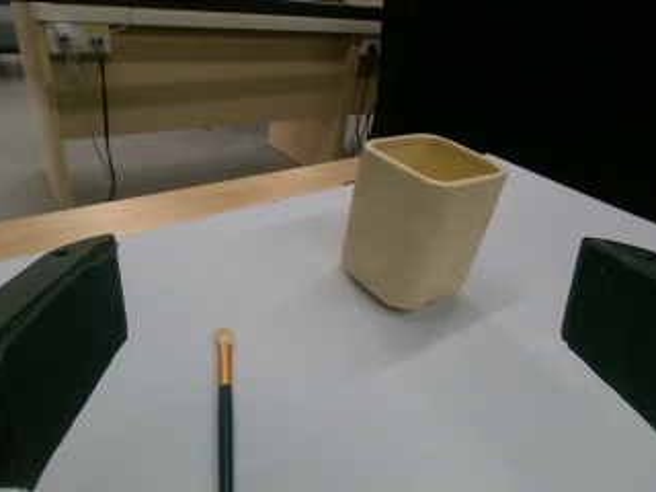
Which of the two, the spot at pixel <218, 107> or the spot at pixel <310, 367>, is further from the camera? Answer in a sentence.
The spot at pixel <218, 107> is the farther one.

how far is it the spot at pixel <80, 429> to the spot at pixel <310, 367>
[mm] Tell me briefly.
135 millimetres or so.

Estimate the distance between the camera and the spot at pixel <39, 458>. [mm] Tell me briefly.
63 millimetres or so.

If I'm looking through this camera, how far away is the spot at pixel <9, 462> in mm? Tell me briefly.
Approximately 58 millimetres.

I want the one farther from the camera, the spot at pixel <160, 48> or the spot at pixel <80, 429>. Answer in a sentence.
That's the spot at pixel <160, 48>.

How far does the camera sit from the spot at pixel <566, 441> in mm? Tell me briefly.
Looks like 272 millimetres.

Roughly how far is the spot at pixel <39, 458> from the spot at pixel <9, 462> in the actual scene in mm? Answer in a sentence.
I'd say 6 millimetres.

